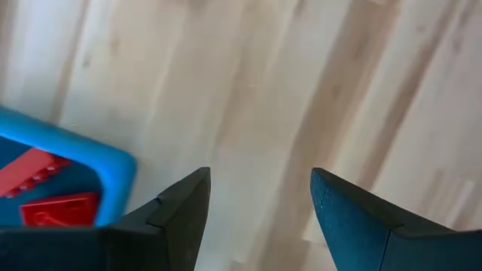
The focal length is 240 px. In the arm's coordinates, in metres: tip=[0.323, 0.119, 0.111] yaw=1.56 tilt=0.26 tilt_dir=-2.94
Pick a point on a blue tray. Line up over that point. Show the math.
Blue tray: at (101, 170)
Spot straight below the gripper: (261, 144)
Gap right in the image ≈ -0.148 m
Gap up in the image ≈ -0.022 m
Image right, in the arm's axes = (cos(yaw), sin(yaw)) = (cos(1.56), sin(1.56)) = (0.011, 1.000)
Image up, in the arm's axes = (-sin(yaw), cos(yaw)) = (-1.000, 0.011)
Move = gap right × image right + gap up × image up = -0.148 × (0.011, 1.000) + (-0.022) × (-1.000, 0.011) = (0.020, -0.148) m
New position = tip + move = (0.323, 0.119) + (0.020, -0.148) = (0.343, -0.029) m
Length of the move = √(0.020² + (-0.148)²) = 0.149 m
Lined up already (within 0.02 m)? 0.149 ≥ 0.02, so no
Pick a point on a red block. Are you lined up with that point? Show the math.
Red block: at (65, 211)
Spot straight below the gripper: (261, 144)
Gap right in the image ≈ -0.180 m
Gap up in the image ≈ -0.058 m
Image right, in the arm's axes = (cos(yaw), sin(yaw)) = (cos(1.56), sin(1.56)) = (0.011, 1.000)
Image up, in the arm's axes = (-sin(yaw), cos(yaw)) = (-1.000, 0.011)
Move = gap right × image right + gap up × image up = -0.180 × (0.011, 1.000) + (-0.058) × (-1.000, 0.011) = (0.056, -0.181) m
New position = tip + move = (0.323, 0.119) + (0.056, -0.181) = (0.379, -0.062) m
Length of the move = √(0.056² + (-0.181)²) = 0.189 m
Lined up (within 0.02 m)? 0.189 ≥ 0.02, so no
